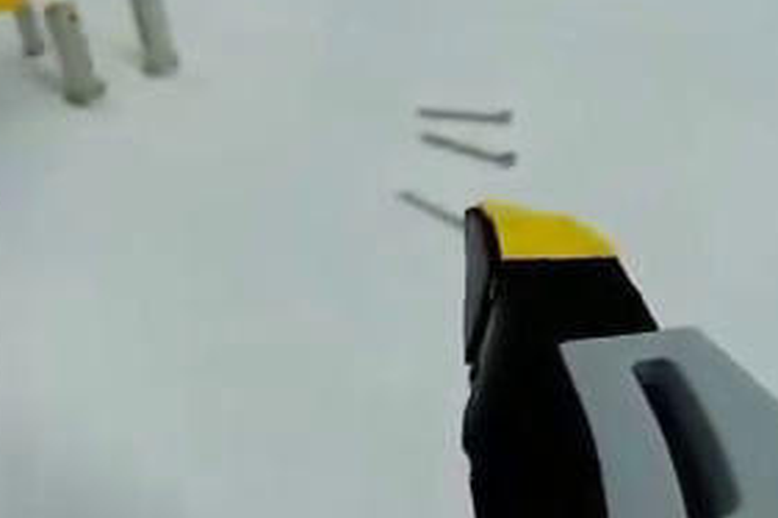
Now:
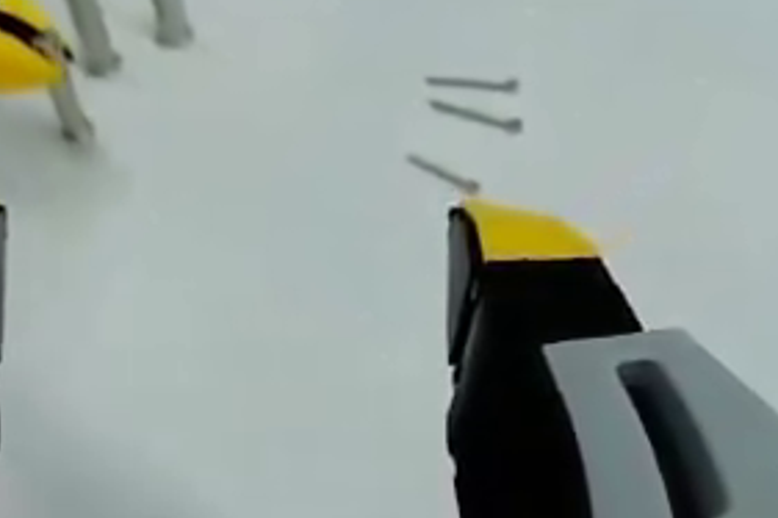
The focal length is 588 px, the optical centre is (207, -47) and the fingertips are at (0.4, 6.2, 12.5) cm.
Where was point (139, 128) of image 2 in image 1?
[124, 154]
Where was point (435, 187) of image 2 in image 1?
[427, 223]
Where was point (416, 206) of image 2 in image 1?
[409, 238]
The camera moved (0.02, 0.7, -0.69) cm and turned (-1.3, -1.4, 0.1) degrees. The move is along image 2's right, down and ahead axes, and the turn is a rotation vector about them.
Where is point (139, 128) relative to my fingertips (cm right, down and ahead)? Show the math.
Same point in image 1: (124, 154)
Lens distortion: too large to triangulate
Estimated depth ~ 31.1 cm
Right of the camera ~ -3.7 cm
Down from the camera ~ 9.6 cm
Offset = (right, down, depth) - fingertips = (-3.7, 9.6, 31.1) - (0.4, 6.2, 12.5) = (-4.1, 3.4, 18.6) cm
Would closing now pinch that exact spot? no
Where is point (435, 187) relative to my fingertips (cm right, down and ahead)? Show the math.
Same point in image 1: (427, 223)
Lens distortion: too large to triangulate
Estimated depth ~ 23.6 cm
Right of the camera ~ 10.3 cm
Down from the camera ~ 10.6 cm
Offset = (right, down, depth) - fingertips = (10.3, 10.6, 23.6) - (0.4, 6.2, 12.5) = (9.9, 4.4, 11.1) cm
Would closing now pinch that exact spot? no
